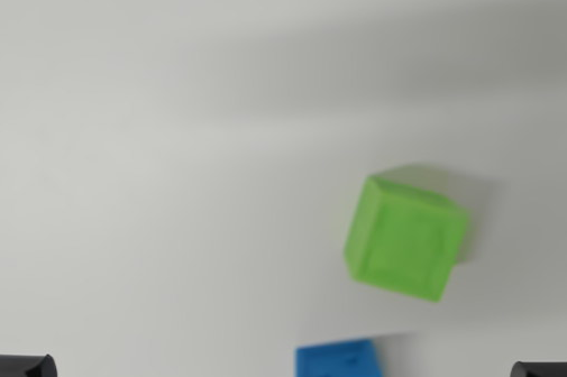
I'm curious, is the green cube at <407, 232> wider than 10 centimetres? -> Nope
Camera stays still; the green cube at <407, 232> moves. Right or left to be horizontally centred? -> left
